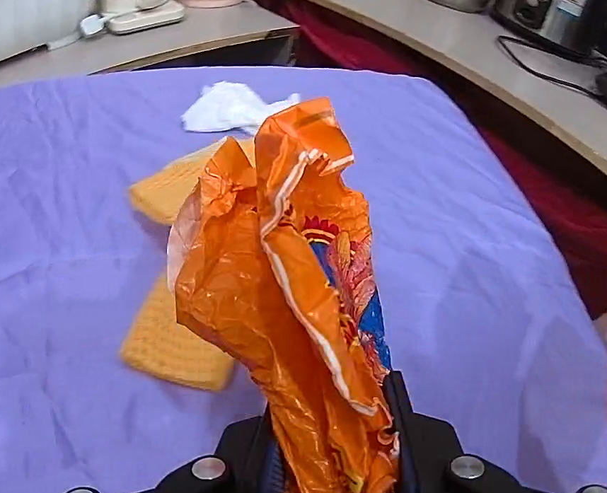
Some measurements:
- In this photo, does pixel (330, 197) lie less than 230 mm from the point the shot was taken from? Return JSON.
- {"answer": true}
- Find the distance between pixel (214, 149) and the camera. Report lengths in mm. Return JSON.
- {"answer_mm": 374}
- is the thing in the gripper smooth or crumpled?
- crumpled
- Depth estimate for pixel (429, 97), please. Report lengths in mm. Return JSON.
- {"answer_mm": 527}
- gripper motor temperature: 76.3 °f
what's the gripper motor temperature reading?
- 76.3 °f
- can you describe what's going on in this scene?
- a black gripper is holding up an orange plastic wrapper with a colorful print over a surface covered in purple cloth. behind it are some yellow-orange fabric and a crumpled white piece of material. there are light-colored counters with various items on them in the background.
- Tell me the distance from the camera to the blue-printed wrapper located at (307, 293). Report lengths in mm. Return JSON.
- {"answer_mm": 81}
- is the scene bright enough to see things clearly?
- yes, it's well lit
